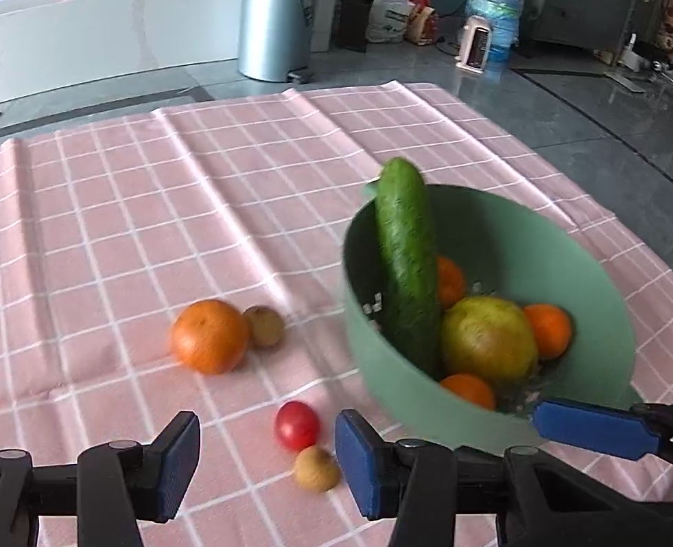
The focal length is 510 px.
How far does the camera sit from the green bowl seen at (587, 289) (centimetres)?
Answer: 33.4 cm.
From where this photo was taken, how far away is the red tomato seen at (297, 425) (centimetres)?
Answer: 26.5 cm.
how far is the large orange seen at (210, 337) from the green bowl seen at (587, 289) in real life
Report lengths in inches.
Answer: 10.1 in.
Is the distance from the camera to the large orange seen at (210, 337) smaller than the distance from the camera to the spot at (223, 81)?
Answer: Yes.
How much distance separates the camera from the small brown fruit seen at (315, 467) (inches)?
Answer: 9.9 in.
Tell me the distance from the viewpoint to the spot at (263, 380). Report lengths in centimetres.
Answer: 30.7 cm.
